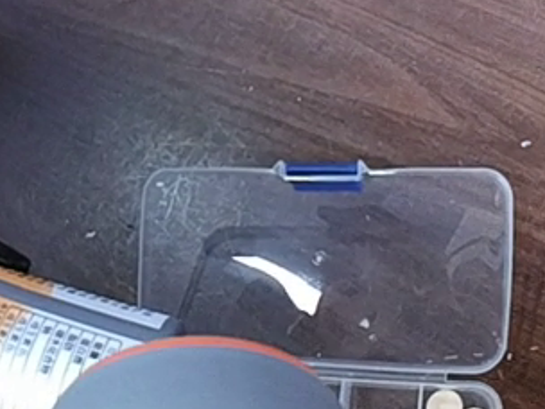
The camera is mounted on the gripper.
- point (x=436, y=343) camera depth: 7.9 inches
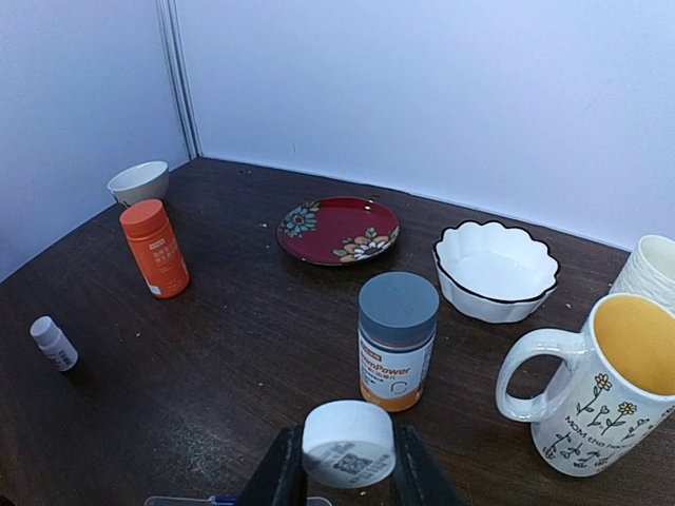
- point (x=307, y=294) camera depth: 15.2 inches
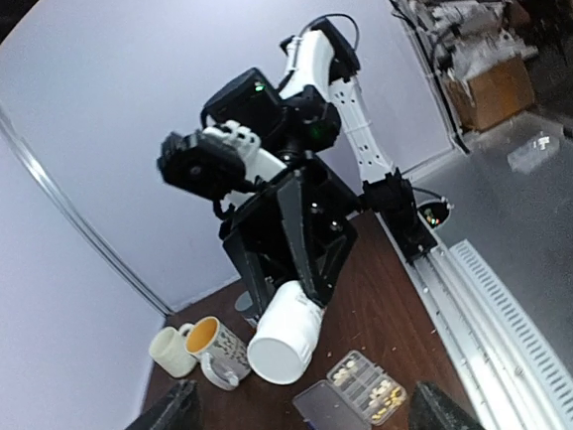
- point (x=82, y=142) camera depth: 30.7 inches
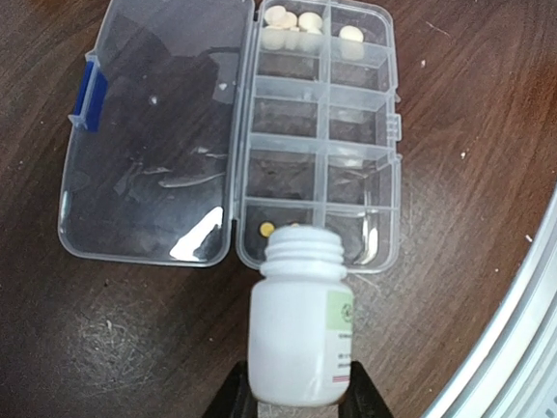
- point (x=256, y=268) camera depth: 5.3 inches
